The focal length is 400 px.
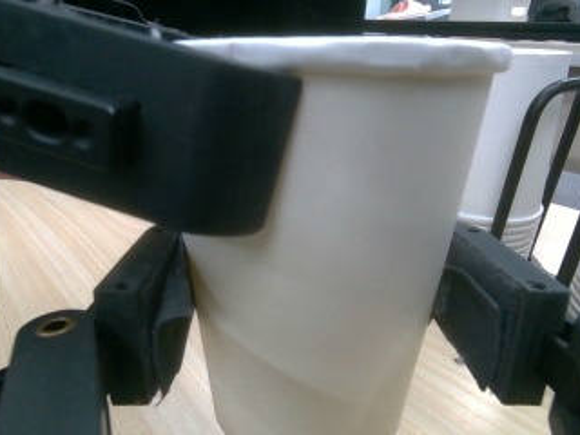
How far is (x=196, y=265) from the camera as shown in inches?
2.87

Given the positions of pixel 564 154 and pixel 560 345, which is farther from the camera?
pixel 564 154

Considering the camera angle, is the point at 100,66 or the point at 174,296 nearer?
the point at 100,66

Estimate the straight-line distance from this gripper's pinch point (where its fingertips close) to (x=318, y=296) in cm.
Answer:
4.9

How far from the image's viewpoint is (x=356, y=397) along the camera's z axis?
76 millimetres

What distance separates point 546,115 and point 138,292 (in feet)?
0.73

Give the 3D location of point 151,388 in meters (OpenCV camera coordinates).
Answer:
(-0.023, 0.029, 0.065)

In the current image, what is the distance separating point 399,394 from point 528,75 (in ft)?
0.61

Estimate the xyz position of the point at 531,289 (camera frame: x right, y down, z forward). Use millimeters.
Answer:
(39, 11, 64)

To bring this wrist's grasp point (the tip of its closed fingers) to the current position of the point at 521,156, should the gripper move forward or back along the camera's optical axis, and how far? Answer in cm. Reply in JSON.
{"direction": "forward", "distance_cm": 8.7}

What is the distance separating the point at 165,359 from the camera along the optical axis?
0.07 metres

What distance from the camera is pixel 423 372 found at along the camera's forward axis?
200mm

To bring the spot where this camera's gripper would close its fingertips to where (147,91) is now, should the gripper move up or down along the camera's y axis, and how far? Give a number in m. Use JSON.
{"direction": "up", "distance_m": 0.022}

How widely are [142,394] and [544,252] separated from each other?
1.072 ft

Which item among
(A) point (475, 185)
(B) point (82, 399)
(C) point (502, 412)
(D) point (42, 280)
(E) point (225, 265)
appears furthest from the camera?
(D) point (42, 280)

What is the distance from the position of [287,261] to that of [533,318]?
0.134 ft

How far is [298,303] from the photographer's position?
0.212ft

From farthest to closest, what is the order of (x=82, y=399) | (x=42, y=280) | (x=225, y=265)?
(x=42, y=280) > (x=225, y=265) > (x=82, y=399)

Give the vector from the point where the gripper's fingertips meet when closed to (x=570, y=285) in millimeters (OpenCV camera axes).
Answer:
(134, 27, 86)

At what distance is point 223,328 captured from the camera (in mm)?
74

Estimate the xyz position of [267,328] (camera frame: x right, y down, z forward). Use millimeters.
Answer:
(-4, 19, 68)

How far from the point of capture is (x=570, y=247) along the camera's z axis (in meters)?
0.19

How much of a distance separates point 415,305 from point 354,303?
0.048ft

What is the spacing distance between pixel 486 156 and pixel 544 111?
34mm

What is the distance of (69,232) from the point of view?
318 mm

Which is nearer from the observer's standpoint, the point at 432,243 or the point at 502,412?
the point at 432,243

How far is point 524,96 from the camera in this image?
0.20 metres
